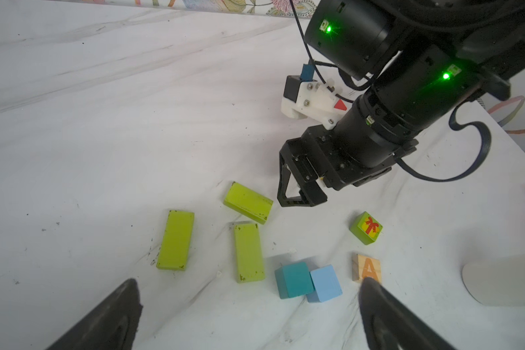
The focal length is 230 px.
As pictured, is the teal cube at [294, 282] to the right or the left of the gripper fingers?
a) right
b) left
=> a) right
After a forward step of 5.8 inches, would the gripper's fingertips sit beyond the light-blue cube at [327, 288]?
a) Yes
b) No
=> a) Yes
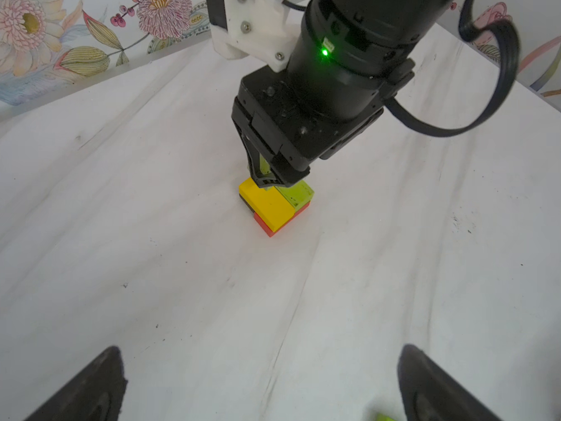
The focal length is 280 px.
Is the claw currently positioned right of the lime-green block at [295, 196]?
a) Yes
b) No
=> b) No
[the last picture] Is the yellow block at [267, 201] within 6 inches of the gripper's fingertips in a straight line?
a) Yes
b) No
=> b) No
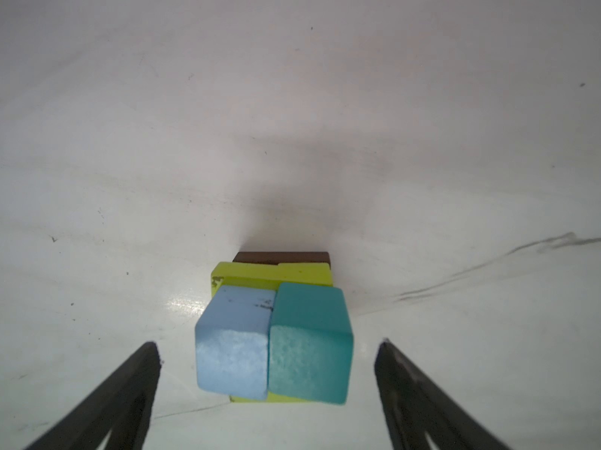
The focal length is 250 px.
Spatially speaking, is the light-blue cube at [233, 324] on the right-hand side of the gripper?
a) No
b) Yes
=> a) No
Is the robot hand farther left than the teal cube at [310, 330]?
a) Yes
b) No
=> a) Yes
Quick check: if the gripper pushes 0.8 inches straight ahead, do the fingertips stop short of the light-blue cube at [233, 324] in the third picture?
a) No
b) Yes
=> a) No
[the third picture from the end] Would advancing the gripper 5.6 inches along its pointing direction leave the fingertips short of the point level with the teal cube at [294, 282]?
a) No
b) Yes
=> a) No
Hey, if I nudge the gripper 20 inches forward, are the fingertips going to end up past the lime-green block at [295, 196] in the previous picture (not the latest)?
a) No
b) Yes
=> b) Yes
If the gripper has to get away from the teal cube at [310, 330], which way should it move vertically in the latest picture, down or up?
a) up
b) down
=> b) down
